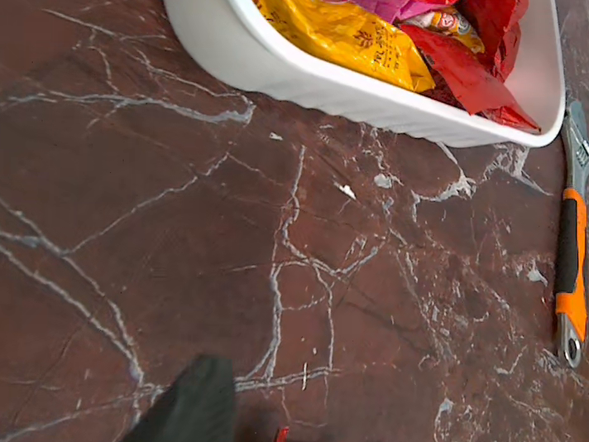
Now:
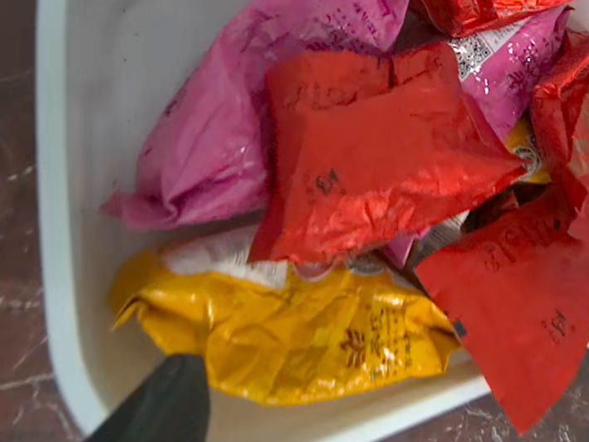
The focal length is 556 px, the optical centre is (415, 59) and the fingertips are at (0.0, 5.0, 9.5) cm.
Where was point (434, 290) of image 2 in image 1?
[413, 38]
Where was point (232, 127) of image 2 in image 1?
out of view
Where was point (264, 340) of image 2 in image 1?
[303, 15]
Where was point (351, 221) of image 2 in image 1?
out of view
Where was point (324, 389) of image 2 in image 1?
[345, 48]
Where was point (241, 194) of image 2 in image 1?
out of view
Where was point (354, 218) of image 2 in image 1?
out of view
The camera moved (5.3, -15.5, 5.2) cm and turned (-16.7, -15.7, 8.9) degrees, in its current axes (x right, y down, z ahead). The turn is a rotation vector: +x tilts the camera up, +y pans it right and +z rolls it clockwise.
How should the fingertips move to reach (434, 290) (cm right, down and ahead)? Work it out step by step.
Match in image 1: (413, 38)
Lens distortion: small
With the camera's turn undone = (413, 38) rotated by (16.7, 15.7, -8.9) degrees = (557, -148)
Shift in y = -148 - 290 = -438 px
Pixels from centre = -148 - 59 = -207 px
Depth = (focal length · move down - pixels from centre · move ahead) / shift = (556 · (-15.5) - (-207) · 5.2) / (-438) = (-8618 - (-1076.4)) / (-438) = -7541.6 / (-438) = 17.2 cm
Right of the camera ≈ 0.6 cm
Down from the camera ≈ 6.7 cm
From the fingertips = (right, down, depth) - fingertips = (0.6, 6.7, 17.2) - (0.0, 5.0, 9.5) = (0.6, 1.7, 7.7) cm
Between the fingers? no
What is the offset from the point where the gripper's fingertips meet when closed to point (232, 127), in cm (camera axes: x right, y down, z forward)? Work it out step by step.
Match in image 1: out of view, so can't triangulate
Depth ≈ 16.4 cm
Right of the camera = (x - centre x) · depth / focal length = (232 - 415) · 16.4 / 556 = -5.4 cm
Down from the camera = (y - centre y) · depth / focal length = (127 - 59) · 16.4 / 556 = 2.0 cm
From the fingertips = (right, down, depth) - fingertips = (-5.4, 2.0, 16.4) - (0.0, 5.0, 9.5) = (-5.4, -3.0, 6.9) cm
Between the fingers? no
